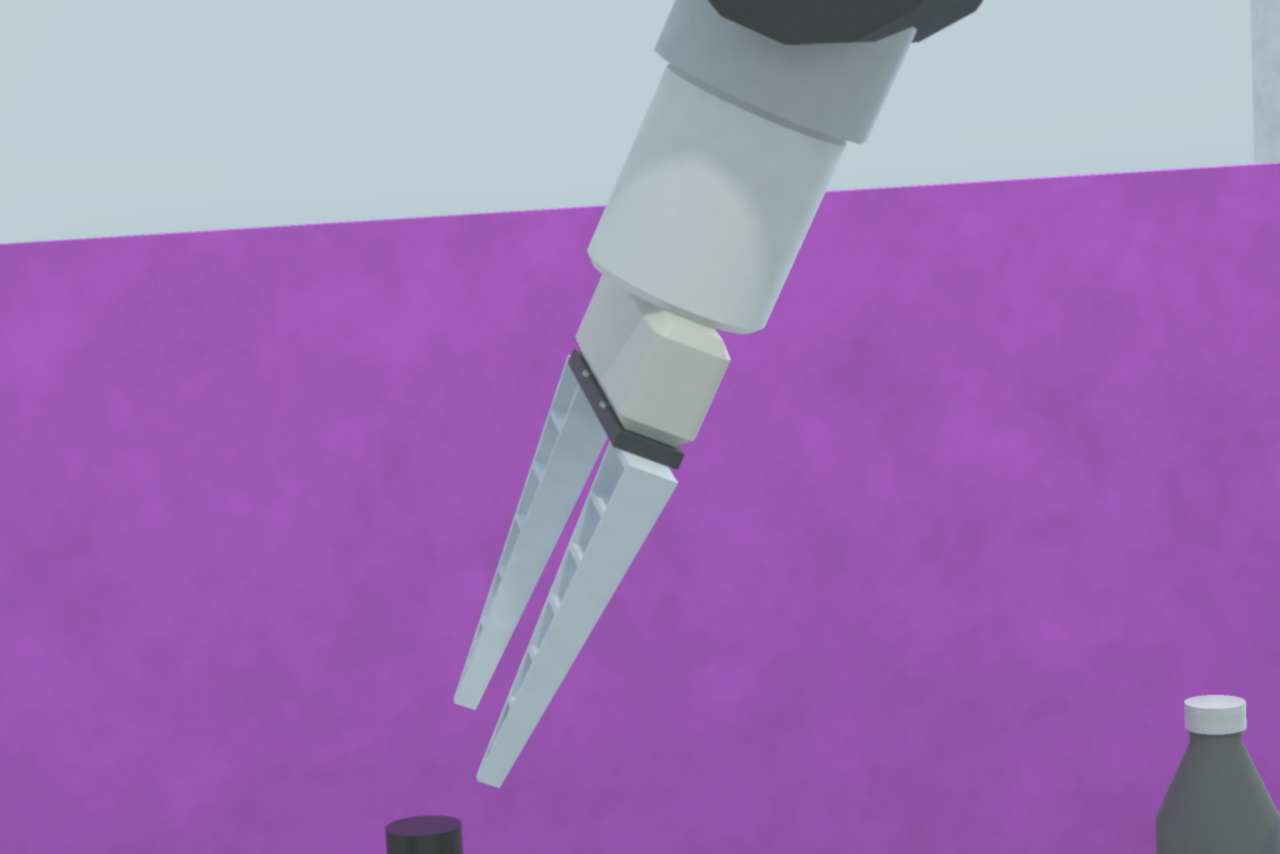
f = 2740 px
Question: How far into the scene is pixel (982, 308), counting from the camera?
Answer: 1.62 meters.

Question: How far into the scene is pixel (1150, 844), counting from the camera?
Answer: 1.69 meters.

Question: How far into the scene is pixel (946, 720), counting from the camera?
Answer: 1.64 meters.

